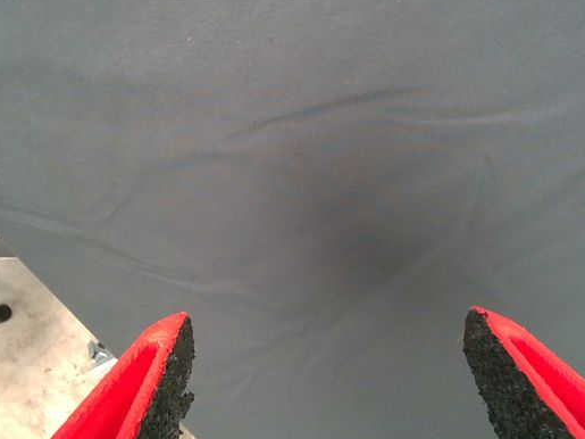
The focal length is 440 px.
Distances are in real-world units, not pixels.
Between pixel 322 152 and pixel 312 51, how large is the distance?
0.186 feet

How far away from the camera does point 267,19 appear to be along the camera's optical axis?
0.230 metres

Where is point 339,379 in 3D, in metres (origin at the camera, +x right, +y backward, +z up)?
(0.036, -0.335, -0.122)

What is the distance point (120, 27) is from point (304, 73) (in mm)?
103

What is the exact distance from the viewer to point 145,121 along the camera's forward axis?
0.847ft

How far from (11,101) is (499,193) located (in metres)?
0.297

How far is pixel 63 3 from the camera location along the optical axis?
9.17 inches

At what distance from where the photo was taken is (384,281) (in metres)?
0.295

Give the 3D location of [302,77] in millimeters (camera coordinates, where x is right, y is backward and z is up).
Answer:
(6, -242, 78)

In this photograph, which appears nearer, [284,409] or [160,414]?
[160,414]

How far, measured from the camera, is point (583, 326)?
30.0cm

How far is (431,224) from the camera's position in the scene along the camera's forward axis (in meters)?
0.274

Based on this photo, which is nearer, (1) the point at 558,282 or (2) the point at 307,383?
(1) the point at 558,282

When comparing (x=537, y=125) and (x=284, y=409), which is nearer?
(x=537, y=125)

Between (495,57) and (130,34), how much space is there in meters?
0.197

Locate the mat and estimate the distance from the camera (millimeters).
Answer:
(297, 110), 250 millimeters

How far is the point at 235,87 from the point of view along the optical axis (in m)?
0.246

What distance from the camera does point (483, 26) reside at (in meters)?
0.224
